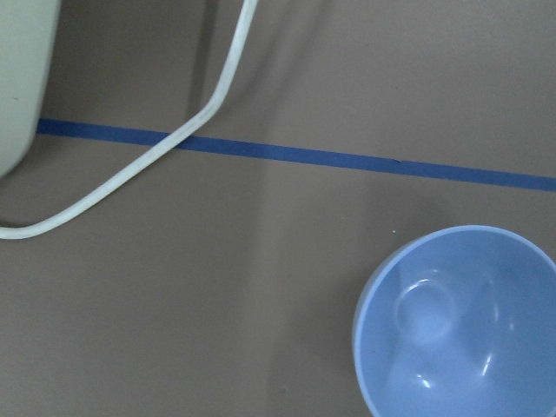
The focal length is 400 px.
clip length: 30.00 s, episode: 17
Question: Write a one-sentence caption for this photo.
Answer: A light blue bowl and a curving white cord on a grey-brown surface with a dark blue stripe.

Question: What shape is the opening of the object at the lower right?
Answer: Round

Question: Depth to the surface at 315,315, please. (in cm)
Answer: 27.6 cm

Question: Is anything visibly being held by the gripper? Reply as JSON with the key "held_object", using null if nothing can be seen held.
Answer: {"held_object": null}

Question: What depth would a depth sensor at the camera report for the blue bowl @ 460,321 (cm)?
Answer: 27.1 cm

Question: Tell me the distance between the camera and the surface at 218,336. (in cm)
Answer: 27.0 cm

Question: For this image, determine the depth of the surface at 58,270. (in cm)
Answer: 25.9 cm

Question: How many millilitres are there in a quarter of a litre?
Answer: 250 millilitres

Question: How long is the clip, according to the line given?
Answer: The clip is 30.00 seconds long.

